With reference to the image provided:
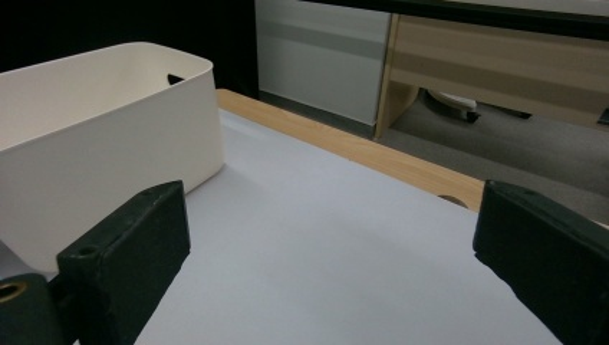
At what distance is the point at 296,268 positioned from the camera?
1.045ft

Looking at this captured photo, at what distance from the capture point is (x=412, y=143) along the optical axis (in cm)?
160.8

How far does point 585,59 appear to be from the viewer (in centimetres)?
101.9

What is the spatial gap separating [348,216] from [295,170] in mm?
111

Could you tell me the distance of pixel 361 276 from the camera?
0.31 metres

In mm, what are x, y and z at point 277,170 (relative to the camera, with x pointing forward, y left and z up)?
(444, 37, 2)

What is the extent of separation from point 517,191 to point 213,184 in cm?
38.4

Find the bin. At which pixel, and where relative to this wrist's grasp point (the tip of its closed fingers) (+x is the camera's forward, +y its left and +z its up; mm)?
[108, 121], offset (163, 183, 52)

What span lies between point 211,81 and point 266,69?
152.2cm

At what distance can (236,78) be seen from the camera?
4.711 ft

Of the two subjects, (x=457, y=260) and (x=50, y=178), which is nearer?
(x=50, y=178)

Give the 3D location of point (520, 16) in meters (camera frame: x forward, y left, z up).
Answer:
(0.796, -0.557, 0.400)

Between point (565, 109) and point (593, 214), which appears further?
point (593, 214)

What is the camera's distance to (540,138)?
163.4 centimetres

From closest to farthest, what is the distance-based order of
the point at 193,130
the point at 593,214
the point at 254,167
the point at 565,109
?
the point at 193,130, the point at 254,167, the point at 565,109, the point at 593,214

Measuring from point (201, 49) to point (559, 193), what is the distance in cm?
159.3

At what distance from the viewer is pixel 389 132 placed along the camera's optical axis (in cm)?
168.4

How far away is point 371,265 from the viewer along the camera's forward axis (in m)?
0.32
